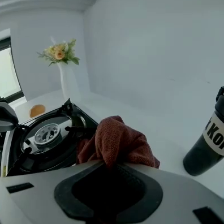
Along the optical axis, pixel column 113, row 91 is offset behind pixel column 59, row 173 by 105.1 cm.
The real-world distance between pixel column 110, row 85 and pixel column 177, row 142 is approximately 99.0 cm.
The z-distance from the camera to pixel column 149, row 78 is 69.3 cm.
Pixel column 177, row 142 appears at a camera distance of 24.1 cm.
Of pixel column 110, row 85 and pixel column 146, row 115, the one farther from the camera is pixel column 110, row 85.
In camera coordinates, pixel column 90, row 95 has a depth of 57.3 cm.
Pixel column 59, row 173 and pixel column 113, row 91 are 110.0 cm apart.
